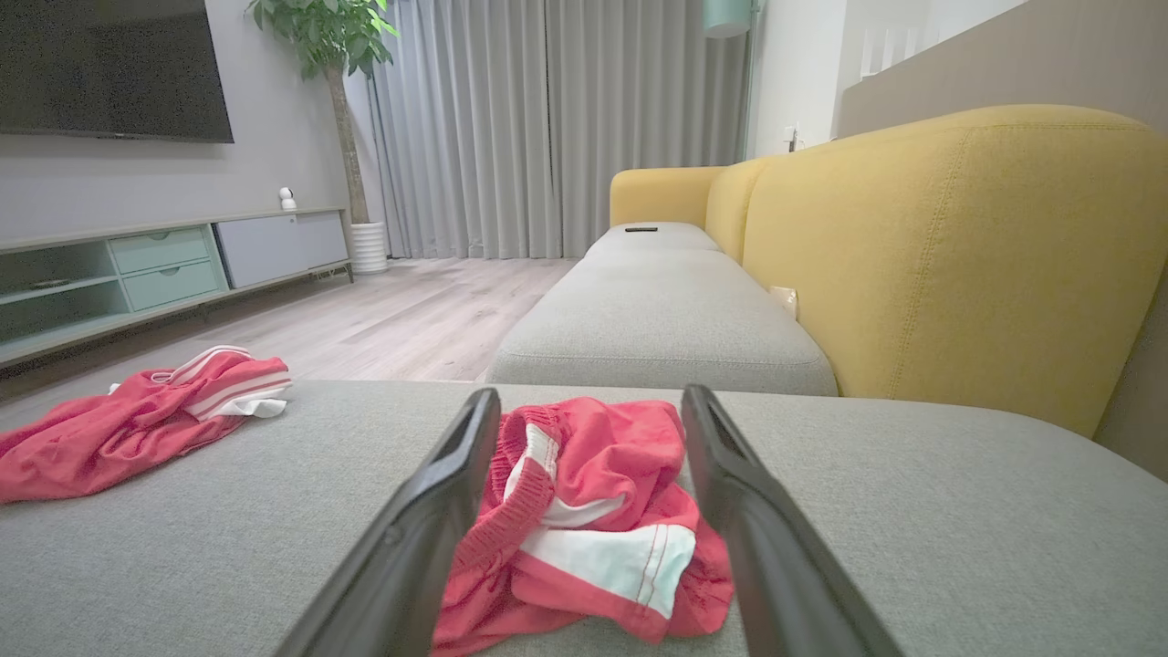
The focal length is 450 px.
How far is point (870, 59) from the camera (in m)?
1.502
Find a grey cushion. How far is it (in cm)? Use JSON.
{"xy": [654, 318], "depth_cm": 78.9}
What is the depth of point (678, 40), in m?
3.246
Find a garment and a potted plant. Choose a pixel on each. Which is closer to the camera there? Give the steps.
Garment: at (589, 544), depth ≈ 20.7 cm
Potted plant: at (330, 28), depth ≈ 274.6 cm
Compare the depths: 20.7 < 274.6
Closer to the camera: garment
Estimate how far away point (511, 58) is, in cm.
342.3
